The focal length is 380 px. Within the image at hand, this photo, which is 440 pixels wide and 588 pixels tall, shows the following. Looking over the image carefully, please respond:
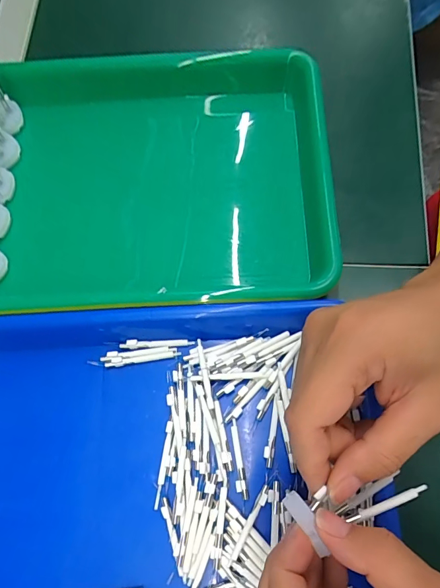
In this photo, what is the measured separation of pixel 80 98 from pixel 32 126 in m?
0.05

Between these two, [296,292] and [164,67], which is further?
[164,67]

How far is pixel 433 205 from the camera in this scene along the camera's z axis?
76.0 centimetres

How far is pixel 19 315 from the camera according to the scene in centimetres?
30.6

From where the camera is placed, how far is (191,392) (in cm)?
28.4

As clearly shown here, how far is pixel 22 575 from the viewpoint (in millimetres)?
230

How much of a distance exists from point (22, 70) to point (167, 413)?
1.103ft

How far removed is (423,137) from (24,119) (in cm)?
132.7

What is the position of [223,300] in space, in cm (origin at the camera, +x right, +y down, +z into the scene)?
(0.3, 1.3, 30.1)

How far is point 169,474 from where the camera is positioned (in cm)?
25.4

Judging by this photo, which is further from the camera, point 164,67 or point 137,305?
point 164,67

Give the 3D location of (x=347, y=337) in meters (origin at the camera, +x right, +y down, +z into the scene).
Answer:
(0.059, 0.024, 0.172)

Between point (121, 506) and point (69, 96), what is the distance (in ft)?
1.22

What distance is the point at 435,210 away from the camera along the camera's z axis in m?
0.76

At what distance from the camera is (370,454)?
170 millimetres

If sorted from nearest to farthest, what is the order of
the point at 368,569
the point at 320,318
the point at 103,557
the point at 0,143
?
the point at 368,569 < the point at 320,318 < the point at 103,557 < the point at 0,143

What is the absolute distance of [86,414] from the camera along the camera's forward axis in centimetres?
28.9

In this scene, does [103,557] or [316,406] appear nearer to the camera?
[316,406]

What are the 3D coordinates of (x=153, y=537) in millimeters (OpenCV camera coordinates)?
(-49, 175, 235)

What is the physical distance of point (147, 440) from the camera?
10.78 inches

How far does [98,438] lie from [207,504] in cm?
10.0

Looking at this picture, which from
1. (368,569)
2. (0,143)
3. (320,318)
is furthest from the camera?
(0,143)

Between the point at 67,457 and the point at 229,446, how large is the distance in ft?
0.41
